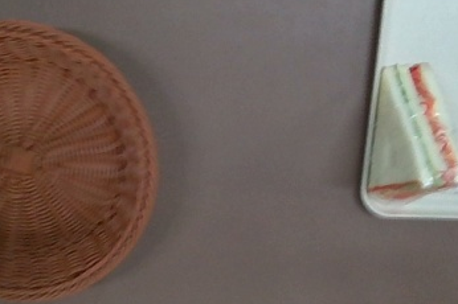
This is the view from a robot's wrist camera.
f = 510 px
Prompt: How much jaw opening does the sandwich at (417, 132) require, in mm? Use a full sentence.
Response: The sandwich at (417, 132) has a width of 74 mm.

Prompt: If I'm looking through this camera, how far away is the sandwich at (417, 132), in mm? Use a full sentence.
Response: Along the camera's viewing axis, the sandwich at (417, 132) is 510 mm out.

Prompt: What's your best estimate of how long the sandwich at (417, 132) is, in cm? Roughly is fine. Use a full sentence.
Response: The longest measurement of the sandwich at (417, 132) is around 14 cm.

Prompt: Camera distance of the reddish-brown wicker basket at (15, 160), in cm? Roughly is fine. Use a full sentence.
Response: From the lens, the reddish-brown wicker basket at (15, 160) is about 56 cm away.

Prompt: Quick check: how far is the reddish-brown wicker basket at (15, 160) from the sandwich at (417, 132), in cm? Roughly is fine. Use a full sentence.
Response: Measured in 3D, the distance from the reddish-brown wicker basket at (15, 160) to the sandwich at (417, 132) is 42 cm.

